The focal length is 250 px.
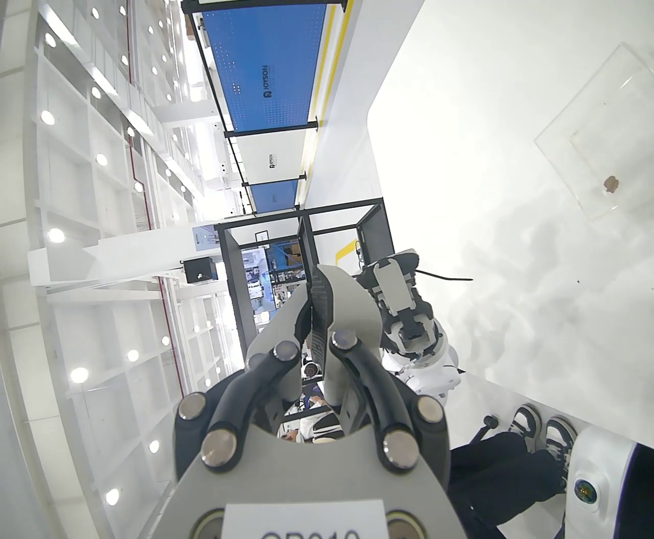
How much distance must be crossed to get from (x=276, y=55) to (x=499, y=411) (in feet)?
10.599

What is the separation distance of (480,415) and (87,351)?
3644 mm

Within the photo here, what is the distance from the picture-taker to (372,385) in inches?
2.79

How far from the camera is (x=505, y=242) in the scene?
1.035 ft

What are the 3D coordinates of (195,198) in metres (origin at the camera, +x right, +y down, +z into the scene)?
(-2.640, -1.489, 5.225)

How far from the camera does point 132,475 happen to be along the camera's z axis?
9.226 feet

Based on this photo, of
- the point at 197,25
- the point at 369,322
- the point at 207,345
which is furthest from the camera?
the point at 207,345

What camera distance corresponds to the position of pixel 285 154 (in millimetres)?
3931

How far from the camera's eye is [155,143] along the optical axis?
402.4cm

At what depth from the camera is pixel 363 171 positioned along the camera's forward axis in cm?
219.5

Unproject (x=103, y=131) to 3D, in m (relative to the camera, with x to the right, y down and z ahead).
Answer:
(-3.034, -1.955, 3.250)

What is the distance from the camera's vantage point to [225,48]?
210.0 centimetres

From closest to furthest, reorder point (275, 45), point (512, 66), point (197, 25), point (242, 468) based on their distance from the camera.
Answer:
1. point (242, 468)
2. point (512, 66)
3. point (197, 25)
4. point (275, 45)

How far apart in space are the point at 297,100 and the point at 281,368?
346.3 cm

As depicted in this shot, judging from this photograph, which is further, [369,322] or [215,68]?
[215,68]

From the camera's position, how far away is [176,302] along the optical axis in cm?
428.9

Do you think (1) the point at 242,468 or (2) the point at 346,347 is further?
(2) the point at 346,347

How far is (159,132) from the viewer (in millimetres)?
4028

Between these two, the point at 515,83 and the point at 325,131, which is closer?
the point at 515,83

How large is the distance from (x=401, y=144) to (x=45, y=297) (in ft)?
10.694

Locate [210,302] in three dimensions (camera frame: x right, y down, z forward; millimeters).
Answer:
(-2399, 788, 5469)

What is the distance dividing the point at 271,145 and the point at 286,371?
410.3 cm

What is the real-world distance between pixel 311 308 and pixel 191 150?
240.02 inches
